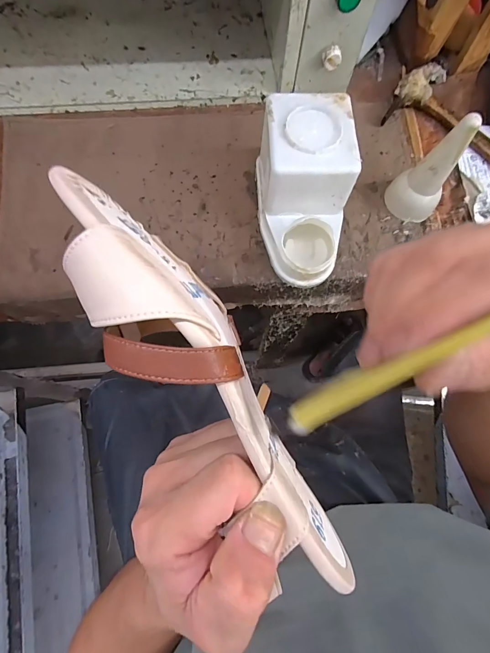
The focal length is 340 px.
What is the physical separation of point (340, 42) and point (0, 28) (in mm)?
538

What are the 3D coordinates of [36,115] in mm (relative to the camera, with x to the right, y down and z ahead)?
(-312, -316, 515)

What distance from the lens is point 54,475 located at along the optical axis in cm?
83.1

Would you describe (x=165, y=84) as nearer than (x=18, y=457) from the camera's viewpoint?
Yes

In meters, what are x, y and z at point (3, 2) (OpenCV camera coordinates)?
(-0.398, -0.535, 0.568)

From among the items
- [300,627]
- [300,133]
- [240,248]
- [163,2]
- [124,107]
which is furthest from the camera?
[163,2]

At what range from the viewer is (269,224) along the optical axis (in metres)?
0.441

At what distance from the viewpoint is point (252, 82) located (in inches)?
21.26

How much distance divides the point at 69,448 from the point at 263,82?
2.921ft

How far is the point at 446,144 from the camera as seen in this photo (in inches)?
15.61

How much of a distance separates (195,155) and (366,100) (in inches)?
11.51

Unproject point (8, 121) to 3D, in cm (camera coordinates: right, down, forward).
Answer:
(-35.0, -30.3, 51.0)

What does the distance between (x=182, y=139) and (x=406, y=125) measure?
346 millimetres

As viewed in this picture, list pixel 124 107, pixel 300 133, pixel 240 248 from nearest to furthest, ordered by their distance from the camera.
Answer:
pixel 300 133 < pixel 240 248 < pixel 124 107

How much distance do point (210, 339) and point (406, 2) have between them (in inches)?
28.14

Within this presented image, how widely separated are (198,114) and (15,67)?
11.48 inches

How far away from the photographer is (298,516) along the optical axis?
144 mm

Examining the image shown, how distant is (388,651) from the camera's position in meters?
0.215

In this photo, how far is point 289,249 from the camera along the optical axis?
45.1 centimetres

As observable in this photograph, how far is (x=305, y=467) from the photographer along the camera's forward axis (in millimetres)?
483

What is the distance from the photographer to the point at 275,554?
0.133 meters

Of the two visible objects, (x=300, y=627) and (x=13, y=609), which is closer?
(x=300, y=627)

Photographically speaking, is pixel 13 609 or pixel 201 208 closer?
pixel 201 208
